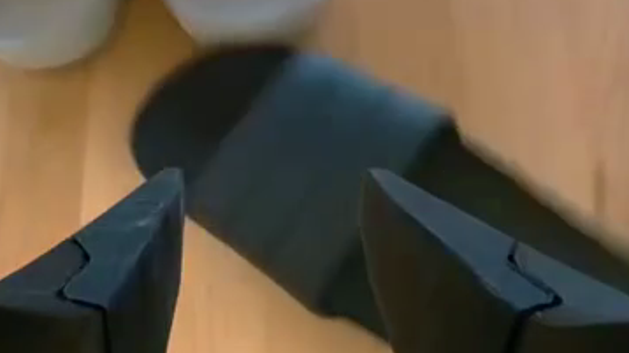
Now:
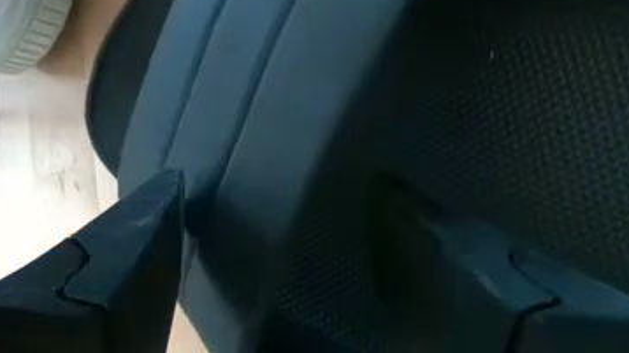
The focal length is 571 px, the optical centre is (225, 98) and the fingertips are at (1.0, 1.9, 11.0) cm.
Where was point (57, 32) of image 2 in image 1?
[77, 56]
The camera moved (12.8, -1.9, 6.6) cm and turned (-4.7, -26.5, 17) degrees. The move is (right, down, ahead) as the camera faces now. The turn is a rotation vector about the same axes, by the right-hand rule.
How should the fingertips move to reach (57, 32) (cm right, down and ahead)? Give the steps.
Match in image 1: (77, 56)
Lens distortion: small
Without the rotation = (77, 56) rotated by (4.7, 26.5, -17) degrees = (329, 15)
Shift in x = 329 − 57 = 272 px
Pixels from centre = 329 − 225 = 104 px
Depth = (focal length × move right − pixels from centre × move ahead) / shift = (571 × 12.8 − 104 × 6.6) / 272 = (7308.8 − 686.4) / 272 = 6622.4 / 272 = 24.3 cm
Right of the camera = (x − centre x) × depth / focal length = (57 − 225) × 24.3 / 571 = -7.1 cm
Down from the camera = (y − centre y) × depth / focal length = (32 − 98) × 24.3 / 571 = -2.8 cm
From the fingertips = (right, down, depth) − fingertips = (-7.1, -2.8, 24.3) − (1.0, 1.9, 11.0) = (-8.1, -4.7, 13.3) cm
Between the fingers? no
